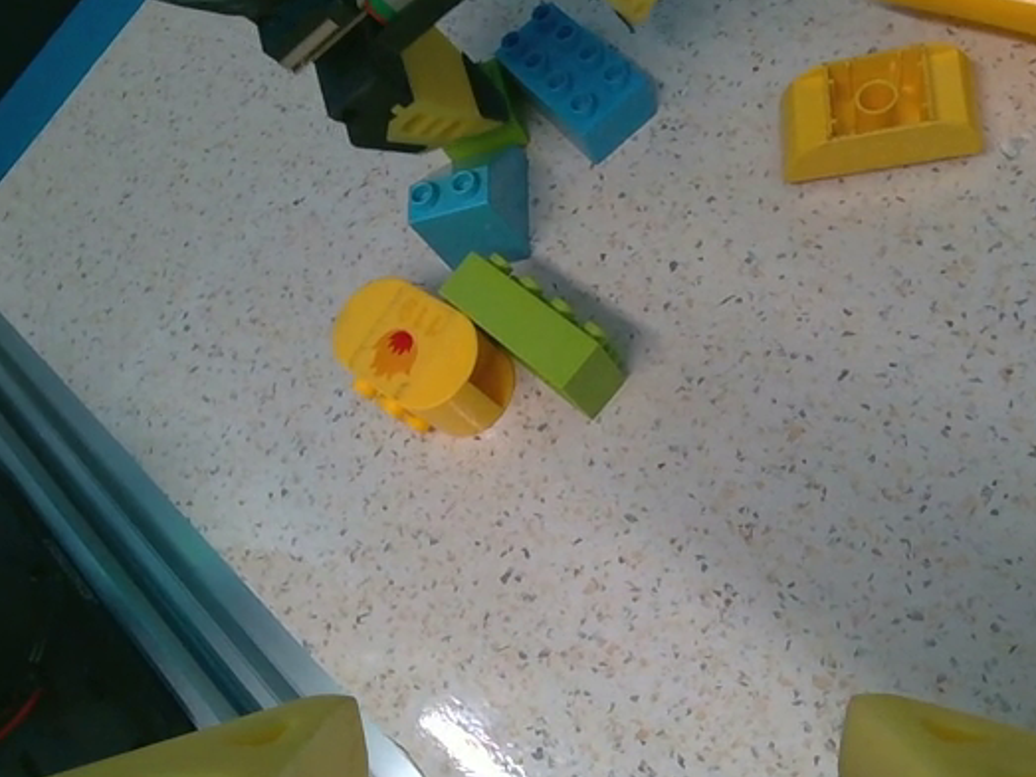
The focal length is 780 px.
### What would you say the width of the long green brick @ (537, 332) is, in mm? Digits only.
25

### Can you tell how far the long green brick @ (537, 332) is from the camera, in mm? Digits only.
252

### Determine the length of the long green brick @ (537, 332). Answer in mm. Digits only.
69

